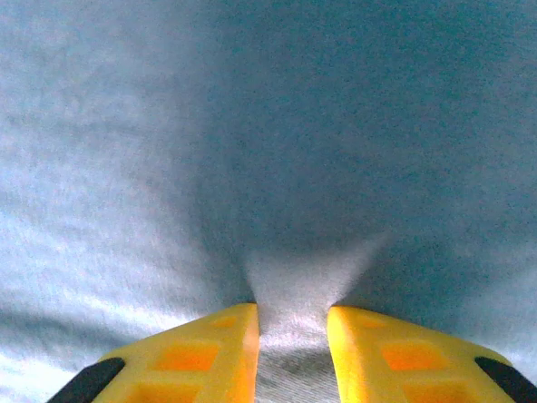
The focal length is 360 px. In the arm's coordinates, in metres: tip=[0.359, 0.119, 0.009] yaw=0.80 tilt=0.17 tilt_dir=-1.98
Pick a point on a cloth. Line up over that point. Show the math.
Cloth: at (295, 142)
Where the gripper would land: (297, 320)
Error right in the image ≈ -0.001 m
Error up in the image ≈ 0.050 m
Image right, in the arm's axes = (cos(yaw), sin(yaw)) = (cos(0.80), sin(0.80)) = (0.697, 0.717)
Image up, in the arm's axes = (-sin(yaw), cos(yaw)) = (-0.717, 0.697)
Move = error right · image right + error up · image up = -0.001 · (0.697, 0.717) + 0.050 · (-0.717, 0.697) = (-0.037, 0.034) m
Goal = tip + move = (0.359, 0.119) + (-0.037, 0.034) = (0.322, 0.153) m
Distance to move = √((-0.037)² + 0.034²) = 0.050 m
Lined up before the move (within 0.02 m)? 0.050 ≥ 0.02, so no
